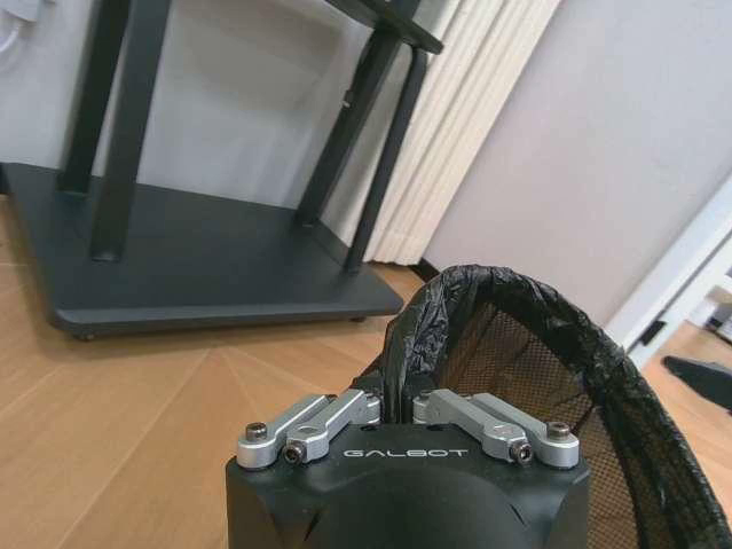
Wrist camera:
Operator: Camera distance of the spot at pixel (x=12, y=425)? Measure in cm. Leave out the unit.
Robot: 48.1
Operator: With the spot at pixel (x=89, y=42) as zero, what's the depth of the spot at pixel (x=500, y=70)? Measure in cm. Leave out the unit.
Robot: 50.7
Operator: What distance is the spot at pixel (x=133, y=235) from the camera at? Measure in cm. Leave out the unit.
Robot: 74.3
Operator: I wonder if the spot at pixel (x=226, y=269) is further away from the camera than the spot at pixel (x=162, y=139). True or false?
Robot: false
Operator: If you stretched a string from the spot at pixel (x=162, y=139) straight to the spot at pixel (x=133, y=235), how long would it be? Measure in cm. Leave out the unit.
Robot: 28.9
